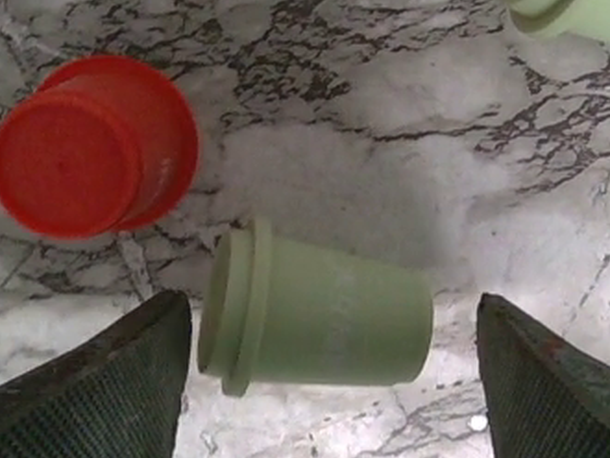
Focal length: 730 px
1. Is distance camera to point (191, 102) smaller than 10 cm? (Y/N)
N
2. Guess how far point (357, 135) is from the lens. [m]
The camera is 0.160 m from point (357, 135).
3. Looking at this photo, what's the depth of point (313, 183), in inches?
Around 6.4 in.
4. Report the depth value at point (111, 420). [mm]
About 101 mm.
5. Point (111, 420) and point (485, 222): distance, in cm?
Just about 9.6 cm.
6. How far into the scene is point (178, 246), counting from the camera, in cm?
Roughly 16.6 cm.
